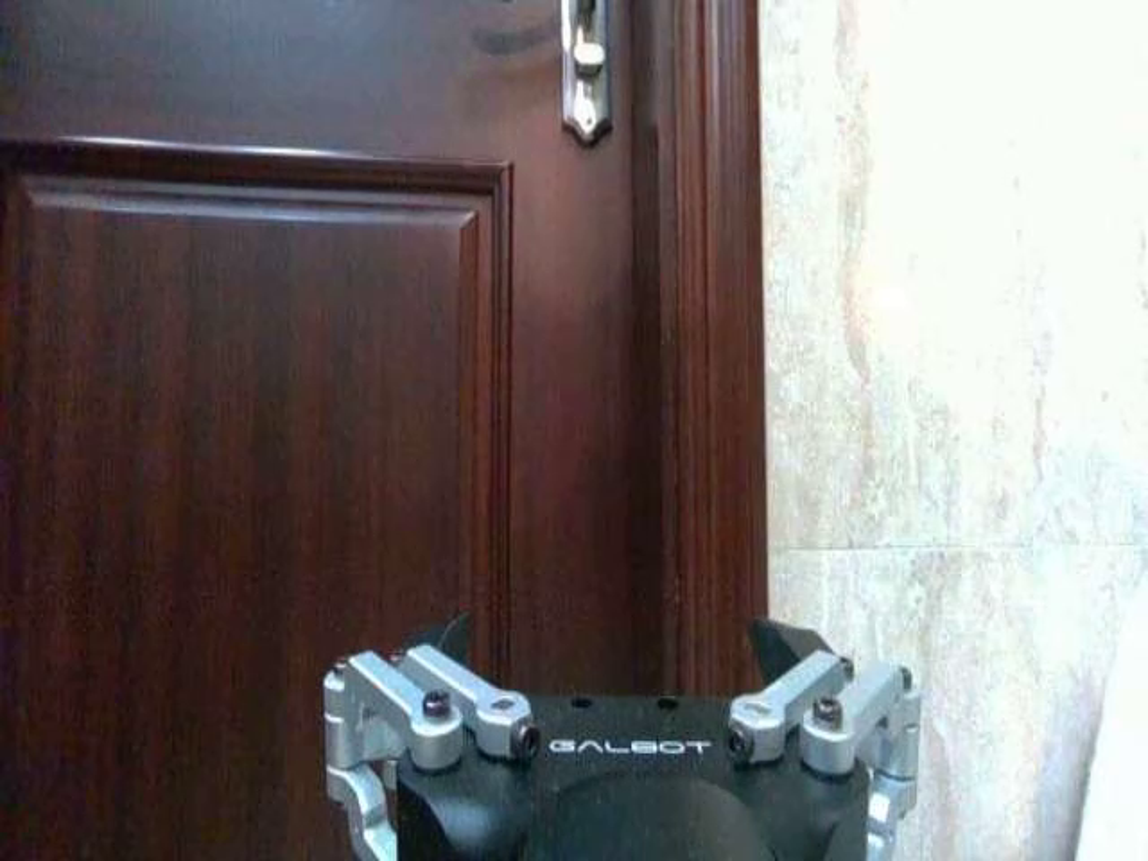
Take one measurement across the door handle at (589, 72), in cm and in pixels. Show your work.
Actual span ~ 4.4 cm
Edges: (564, 72), (610, 72)
Span in pixels = 610 - 564 = 46 px
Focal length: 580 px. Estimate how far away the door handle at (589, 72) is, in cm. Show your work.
Depth = focal length * actual span / span in pixels = 580 * 4.4 / 46 = 55.5 cm
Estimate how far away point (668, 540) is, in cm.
44.5
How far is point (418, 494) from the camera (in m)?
0.518
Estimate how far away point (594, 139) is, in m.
0.546
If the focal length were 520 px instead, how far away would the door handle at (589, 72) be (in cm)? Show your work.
Depth = focal length * actual span / span in pixels = 520 * 4.4 / 46 = 49.7 cm
